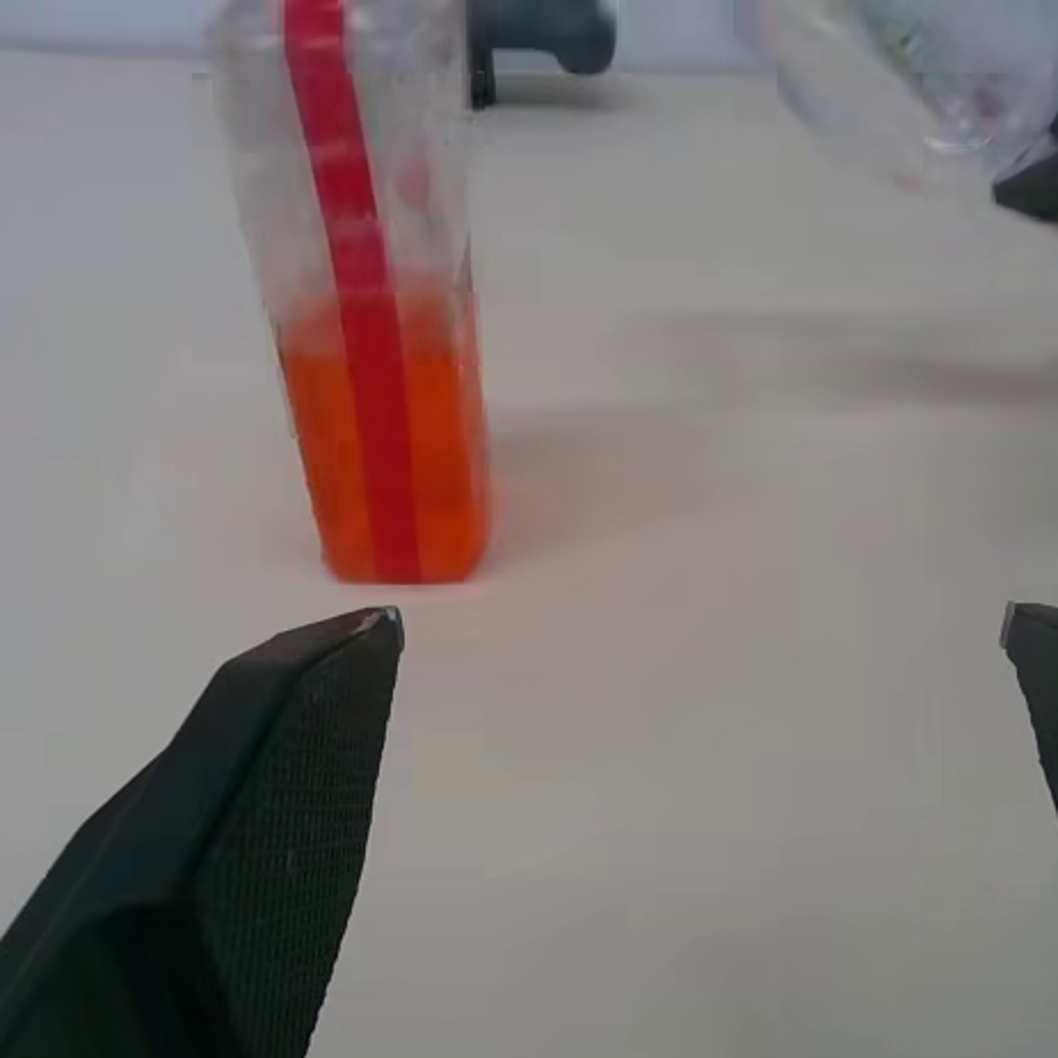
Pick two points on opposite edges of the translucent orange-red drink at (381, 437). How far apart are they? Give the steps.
Real size ≈ 4.4 cm
Opposite edges: (300, 445), (482, 429)
Size in pixels = √((482 - 300)² + (445 - 429)²) = 183 px
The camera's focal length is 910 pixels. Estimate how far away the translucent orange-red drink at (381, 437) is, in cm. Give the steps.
Depth = focal length · real size / size in pixels = 910 · 4.4 / 183 = 21.9 cm
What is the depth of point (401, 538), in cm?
22.6
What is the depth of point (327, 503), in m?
0.222
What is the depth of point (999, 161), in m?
0.244
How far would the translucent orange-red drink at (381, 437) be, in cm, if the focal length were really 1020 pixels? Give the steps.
Depth = focal length · real size / size in pixels = 1020 · 4.4 / 183 = 24.5 cm
